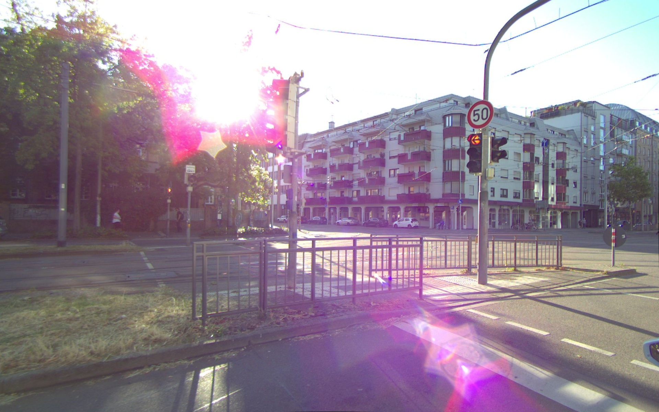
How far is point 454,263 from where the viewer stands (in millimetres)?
10317

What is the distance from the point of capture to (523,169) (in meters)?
54.9

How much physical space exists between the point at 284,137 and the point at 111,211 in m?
20.1

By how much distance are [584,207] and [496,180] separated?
34542 millimetres

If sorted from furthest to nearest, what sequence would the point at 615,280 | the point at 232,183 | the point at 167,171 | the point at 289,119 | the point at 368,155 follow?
1. the point at 368,155
2. the point at 167,171
3. the point at 232,183
4. the point at 615,280
5. the point at 289,119

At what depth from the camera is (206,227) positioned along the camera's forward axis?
2287cm

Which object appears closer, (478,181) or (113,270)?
(478,181)

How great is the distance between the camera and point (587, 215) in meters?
69.1

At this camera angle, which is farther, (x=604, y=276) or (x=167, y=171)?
(x=167, y=171)

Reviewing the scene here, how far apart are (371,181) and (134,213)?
35.3 meters

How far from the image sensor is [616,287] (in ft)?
22.1

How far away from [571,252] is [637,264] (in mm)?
3859

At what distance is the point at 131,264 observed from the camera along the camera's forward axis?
9.46 metres

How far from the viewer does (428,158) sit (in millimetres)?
46715

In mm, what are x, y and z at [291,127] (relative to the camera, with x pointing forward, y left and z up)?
(5936, 711, 1373)

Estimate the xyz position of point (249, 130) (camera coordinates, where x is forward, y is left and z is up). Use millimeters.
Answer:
(23858, 5806, 5259)

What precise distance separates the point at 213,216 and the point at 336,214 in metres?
35.0

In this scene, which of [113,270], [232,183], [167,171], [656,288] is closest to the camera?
[656,288]

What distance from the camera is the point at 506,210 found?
168 feet

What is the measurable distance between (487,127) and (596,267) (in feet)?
15.8

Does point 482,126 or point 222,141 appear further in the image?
point 222,141

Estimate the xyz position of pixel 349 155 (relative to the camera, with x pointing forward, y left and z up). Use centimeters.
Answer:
(5909, -299, 901)

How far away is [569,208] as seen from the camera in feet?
211
